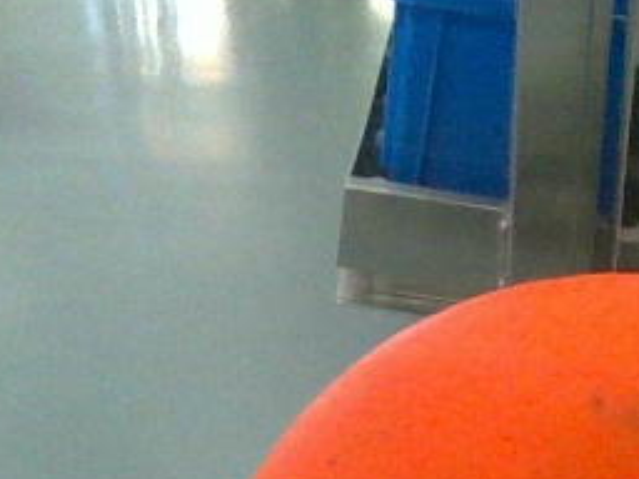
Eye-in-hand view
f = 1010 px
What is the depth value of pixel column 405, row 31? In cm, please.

About 84.2cm.

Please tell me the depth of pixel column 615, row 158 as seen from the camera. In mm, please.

About 769mm.

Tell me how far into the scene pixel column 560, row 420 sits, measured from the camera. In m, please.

About 0.071m.

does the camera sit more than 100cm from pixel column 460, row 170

Nope.

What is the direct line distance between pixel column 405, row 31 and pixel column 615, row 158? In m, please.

About 0.200m.

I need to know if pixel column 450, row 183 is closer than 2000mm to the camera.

Yep.

